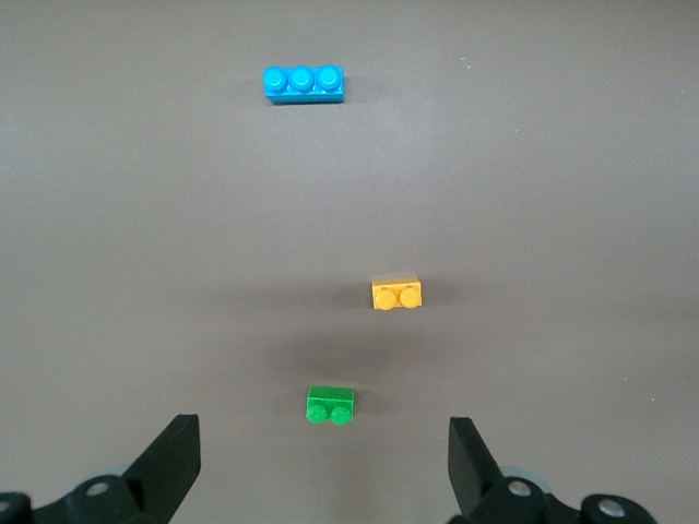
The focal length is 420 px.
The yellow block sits 539 mm from the camera.
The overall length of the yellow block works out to 60 mm.
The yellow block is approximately 35 mm in width.
